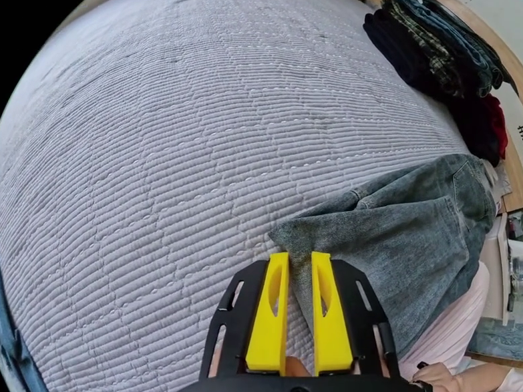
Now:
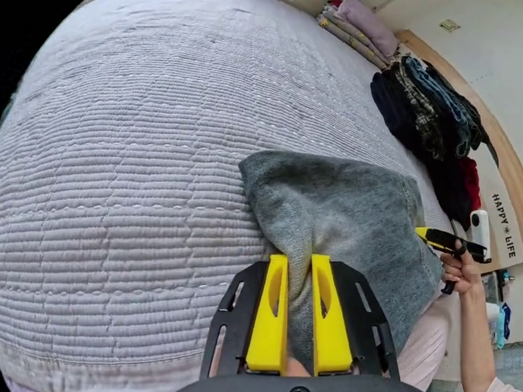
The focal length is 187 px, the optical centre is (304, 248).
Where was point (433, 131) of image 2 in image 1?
[451, 74]
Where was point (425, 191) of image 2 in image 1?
[453, 142]
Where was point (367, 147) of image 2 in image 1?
[394, 125]
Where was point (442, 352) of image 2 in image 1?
[484, 304]
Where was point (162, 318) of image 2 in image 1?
hidden
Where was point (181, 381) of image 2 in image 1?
out of view
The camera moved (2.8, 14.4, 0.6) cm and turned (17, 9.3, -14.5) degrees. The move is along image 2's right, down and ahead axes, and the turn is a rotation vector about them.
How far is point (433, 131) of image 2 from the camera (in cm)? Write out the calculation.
In image 1: (451, 74)
Lens distortion: too large to triangulate
Estimated depth ≈ 55.4 cm
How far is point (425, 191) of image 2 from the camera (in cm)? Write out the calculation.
In image 1: (453, 142)
Lens distortion: too large to triangulate
Estimated depth ≈ 63.1 cm
